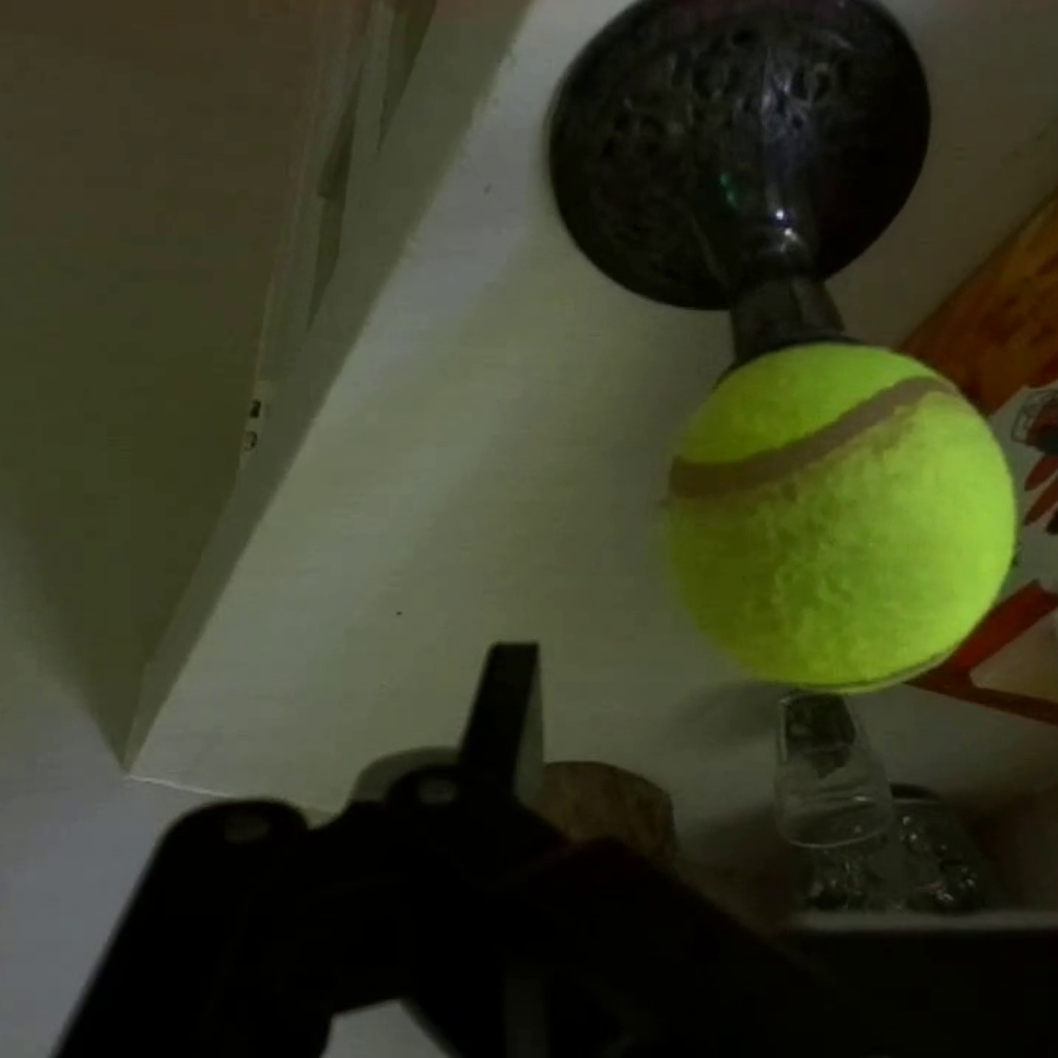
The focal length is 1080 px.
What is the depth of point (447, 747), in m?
0.52
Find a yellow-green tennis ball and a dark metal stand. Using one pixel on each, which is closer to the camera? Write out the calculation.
Yellow-green tennis ball: pixel (842, 497), depth ≈ 17.1 cm
Dark metal stand: pixel (738, 112), depth ≈ 24.4 cm
Comparison: 17.1 < 24.4
Closer to the camera: yellow-green tennis ball
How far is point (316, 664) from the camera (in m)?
0.45
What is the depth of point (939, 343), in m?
0.31
